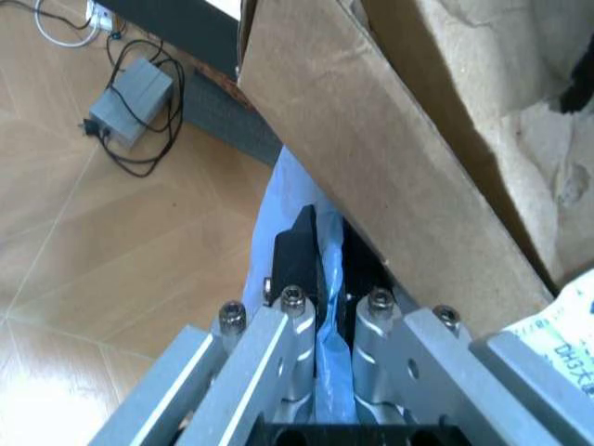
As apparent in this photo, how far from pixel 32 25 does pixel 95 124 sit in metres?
0.35

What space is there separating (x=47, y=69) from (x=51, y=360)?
0.68 metres

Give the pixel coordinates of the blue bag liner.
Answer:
(327, 325)

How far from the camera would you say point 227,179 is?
102.7 centimetres

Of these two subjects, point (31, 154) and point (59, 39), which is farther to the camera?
point (59, 39)

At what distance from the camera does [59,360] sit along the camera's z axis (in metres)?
0.69

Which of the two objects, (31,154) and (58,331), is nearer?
(58,331)

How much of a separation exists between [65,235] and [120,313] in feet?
0.70

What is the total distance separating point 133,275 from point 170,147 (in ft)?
1.13

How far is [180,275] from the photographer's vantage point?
86.7cm

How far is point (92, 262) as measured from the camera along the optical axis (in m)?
0.79

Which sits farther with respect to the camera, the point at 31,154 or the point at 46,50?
the point at 46,50

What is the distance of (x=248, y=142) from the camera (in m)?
1.06

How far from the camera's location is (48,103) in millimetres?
890

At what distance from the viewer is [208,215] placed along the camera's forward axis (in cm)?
95.7

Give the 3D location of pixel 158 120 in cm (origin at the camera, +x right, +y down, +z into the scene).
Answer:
(-45.6, -26.4, 100.6)

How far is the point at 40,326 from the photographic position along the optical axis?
2.278ft

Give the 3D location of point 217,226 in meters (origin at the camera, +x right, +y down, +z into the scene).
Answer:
(-0.242, 0.002, 0.955)
